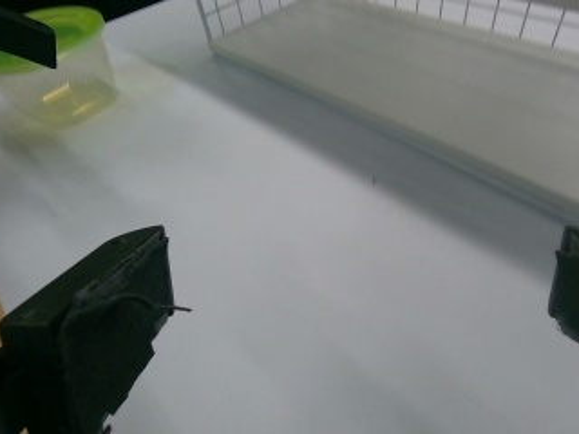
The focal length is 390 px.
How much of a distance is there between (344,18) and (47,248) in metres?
0.311

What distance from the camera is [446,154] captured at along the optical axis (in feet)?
0.765

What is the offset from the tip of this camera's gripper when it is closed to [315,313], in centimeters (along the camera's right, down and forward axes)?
(-0.6, 3.8, 7.7)

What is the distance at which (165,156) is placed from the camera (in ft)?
0.960

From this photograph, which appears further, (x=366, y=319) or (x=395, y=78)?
(x=395, y=78)

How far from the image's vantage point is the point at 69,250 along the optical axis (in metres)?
0.244

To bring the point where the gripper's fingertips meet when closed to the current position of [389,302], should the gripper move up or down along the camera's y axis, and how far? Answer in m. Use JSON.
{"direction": "down", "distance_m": 0.033}

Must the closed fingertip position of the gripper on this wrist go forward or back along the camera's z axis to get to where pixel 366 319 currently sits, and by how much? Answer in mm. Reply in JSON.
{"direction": "forward", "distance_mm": 71}

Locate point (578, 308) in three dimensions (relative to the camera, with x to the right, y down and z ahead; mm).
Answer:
(59, 19, 75)

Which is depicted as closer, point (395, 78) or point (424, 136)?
point (424, 136)

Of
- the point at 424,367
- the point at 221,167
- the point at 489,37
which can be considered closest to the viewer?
the point at 424,367

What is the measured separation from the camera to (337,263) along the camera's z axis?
0.206 metres

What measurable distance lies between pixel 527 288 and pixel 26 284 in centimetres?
26.4

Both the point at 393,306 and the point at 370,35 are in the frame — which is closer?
the point at 393,306

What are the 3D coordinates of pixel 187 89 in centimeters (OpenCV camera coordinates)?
(-8.9, -11.2, 35.4)

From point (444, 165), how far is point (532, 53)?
0.447 ft

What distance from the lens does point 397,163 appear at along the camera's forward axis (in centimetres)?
24.8

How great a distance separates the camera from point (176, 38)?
42.9 cm

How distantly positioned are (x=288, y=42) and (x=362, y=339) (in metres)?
0.279

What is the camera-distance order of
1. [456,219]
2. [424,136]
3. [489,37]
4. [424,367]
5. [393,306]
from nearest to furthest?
[424,367] → [393,306] → [456,219] → [424,136] → [489,37]

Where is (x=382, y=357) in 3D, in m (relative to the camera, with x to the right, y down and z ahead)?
(0.041, 0.061, 0.169)

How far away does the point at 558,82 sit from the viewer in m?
0.255

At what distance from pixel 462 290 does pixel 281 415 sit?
100 millimetres

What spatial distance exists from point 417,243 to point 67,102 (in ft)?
0.953

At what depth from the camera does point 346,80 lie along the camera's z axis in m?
0.295

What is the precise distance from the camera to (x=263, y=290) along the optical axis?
0.665ft

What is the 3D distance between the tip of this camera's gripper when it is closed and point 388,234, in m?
0.107
